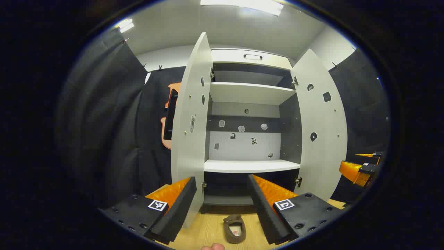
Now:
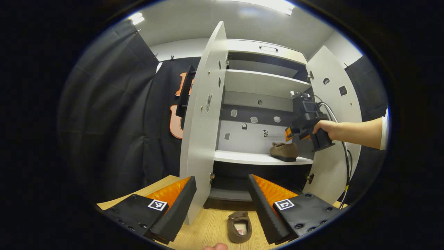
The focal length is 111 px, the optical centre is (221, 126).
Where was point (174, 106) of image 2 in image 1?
[164, 118]
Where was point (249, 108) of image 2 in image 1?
[236, 118]
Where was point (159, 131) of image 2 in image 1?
[151, 142]
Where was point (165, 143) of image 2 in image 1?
[158, 154]
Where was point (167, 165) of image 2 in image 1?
[162, 175]
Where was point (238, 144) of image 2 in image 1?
[227, 153]
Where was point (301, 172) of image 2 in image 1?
[289, 177]
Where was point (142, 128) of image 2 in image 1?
[135, 141]
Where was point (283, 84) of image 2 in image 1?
[268, 92]
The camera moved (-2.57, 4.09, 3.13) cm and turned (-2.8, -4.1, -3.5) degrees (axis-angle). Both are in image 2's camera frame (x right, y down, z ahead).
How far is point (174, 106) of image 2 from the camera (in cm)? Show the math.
In image 1: (164, 118)
Lens distortion: too large to triangulate
Depth by eye: about 95.0 cm
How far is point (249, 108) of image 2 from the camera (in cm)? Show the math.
In image 1: (236, 118)
Lens distortion: small
With the camera's turn undone = (236, 118) rotated by (2.8, 4.1, 3.5) degrees = (245, 114)
Shift in y = 114 - 108 = 6 px, too small to triangulate
Depth by eye: about 73.1 cm
